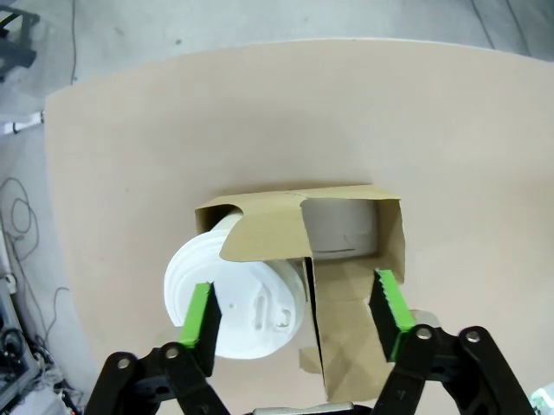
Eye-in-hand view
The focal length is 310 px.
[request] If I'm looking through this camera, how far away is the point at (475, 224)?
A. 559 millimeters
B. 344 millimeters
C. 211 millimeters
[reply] B. 344 millimeters
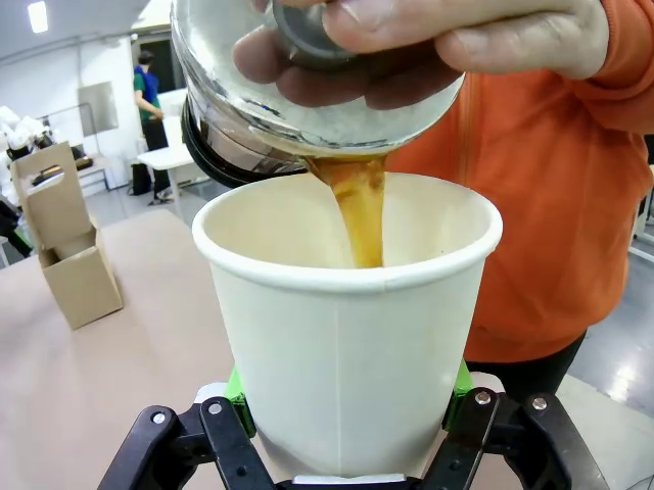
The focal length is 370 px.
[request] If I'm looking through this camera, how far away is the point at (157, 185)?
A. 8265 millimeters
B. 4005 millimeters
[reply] B. 4005 millimeters
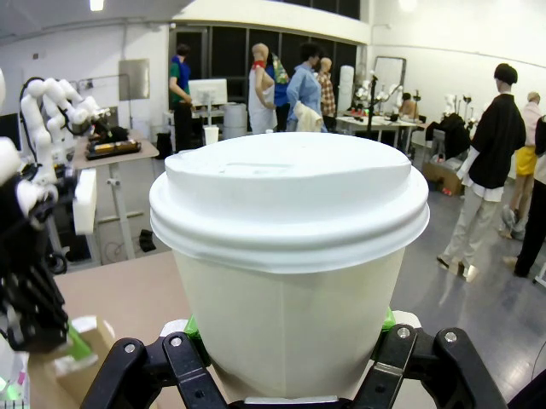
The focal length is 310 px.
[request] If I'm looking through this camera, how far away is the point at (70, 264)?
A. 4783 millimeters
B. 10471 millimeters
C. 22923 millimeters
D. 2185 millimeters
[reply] D. 2185 millimeters
